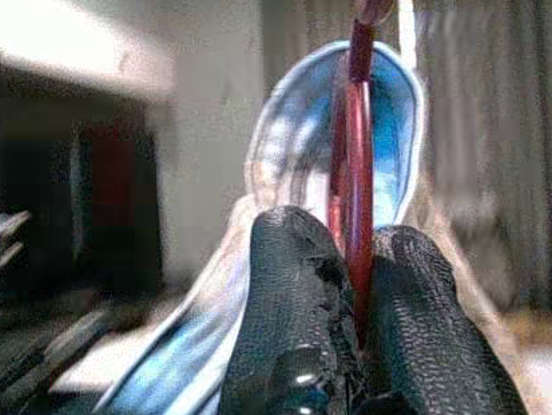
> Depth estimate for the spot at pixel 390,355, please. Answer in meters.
0.066 meters
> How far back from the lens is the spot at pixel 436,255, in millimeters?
85 millimeters
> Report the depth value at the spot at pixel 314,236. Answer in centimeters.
8.1 centimeters
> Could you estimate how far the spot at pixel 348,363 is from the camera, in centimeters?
6.3 centimeters
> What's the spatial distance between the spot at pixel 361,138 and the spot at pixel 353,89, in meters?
0.009 meters
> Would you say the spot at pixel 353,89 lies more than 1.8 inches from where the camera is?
yep
